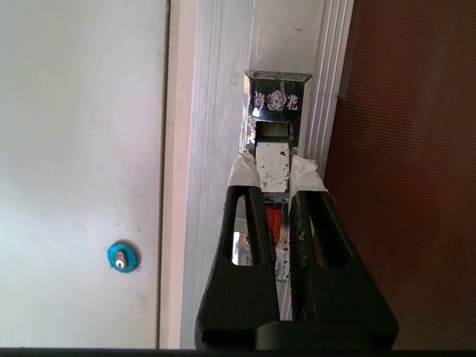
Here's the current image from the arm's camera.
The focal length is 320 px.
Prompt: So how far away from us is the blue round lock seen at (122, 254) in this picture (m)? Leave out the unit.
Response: 0.439

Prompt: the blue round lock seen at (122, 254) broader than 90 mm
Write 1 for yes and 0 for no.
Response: 0

